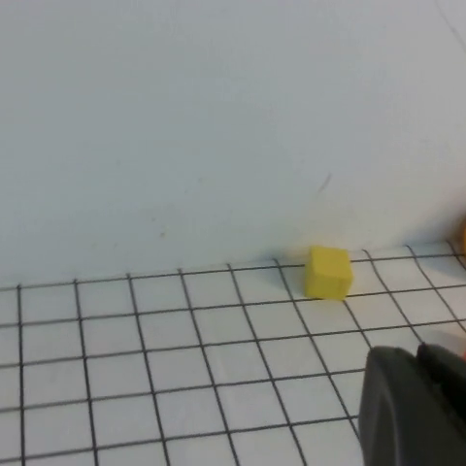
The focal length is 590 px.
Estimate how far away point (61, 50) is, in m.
0.42
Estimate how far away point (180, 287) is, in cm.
60.4
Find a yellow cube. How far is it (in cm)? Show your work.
Location: (327, 269)
Edges: (327, 298), (331, 248)
Size in pixels = √((331 − 327)² + (298 − 248)²) = 50 px
Real size ≈ 5.2 cm
Distance from the camera = focal length × real size ÷ size in pixels = 590 × 5.2 ÷ 50 = 61.4 cm
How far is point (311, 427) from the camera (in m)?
0.49
